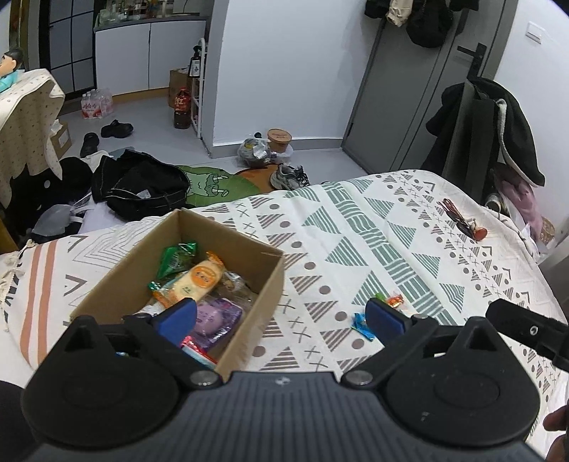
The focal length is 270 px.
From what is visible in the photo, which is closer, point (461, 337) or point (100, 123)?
point (461, 337)

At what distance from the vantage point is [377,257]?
1.493 feet

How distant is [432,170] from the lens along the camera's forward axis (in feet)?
2.892

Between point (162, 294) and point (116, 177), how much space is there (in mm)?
818

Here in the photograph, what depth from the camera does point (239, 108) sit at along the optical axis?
4.203 ft

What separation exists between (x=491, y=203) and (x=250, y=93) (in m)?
1.219

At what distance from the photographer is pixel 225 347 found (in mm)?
288

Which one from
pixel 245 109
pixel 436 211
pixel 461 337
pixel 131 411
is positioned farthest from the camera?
pixel 245 109

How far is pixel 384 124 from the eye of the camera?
1.424m

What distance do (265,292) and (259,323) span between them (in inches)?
1.59

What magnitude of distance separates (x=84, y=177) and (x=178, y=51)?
1.537 m

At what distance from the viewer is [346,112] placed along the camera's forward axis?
1.598 metres

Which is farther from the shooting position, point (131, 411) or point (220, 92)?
point (220, 92)

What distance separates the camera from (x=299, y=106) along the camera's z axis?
1.427 metres

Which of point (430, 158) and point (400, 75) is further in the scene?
point (400, 75)

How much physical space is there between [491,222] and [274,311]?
0.665 metres

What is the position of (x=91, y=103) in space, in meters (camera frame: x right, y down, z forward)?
(-1.503, -1.057, 1.488)

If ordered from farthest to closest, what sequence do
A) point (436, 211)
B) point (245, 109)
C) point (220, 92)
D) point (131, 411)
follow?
1. point (245, 109)
2. point (220, 92)
3. point (436, 211)
4. point (131, 411)

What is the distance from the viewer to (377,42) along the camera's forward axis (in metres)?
1.231

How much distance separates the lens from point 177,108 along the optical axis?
148.2cm

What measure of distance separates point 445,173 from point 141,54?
2.376m

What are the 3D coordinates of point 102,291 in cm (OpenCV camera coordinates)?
(-19.0, 5.8, 23.0)

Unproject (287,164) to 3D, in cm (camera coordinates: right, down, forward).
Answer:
(3.3, -41.7, 147.8)
